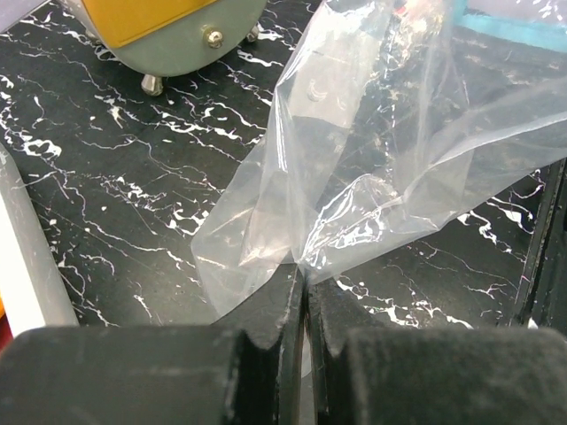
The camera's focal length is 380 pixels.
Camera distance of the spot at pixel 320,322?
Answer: 8.3 cm.
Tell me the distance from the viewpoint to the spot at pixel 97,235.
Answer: 38.9 cm.
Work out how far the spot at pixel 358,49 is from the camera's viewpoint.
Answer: 12.7 cm.
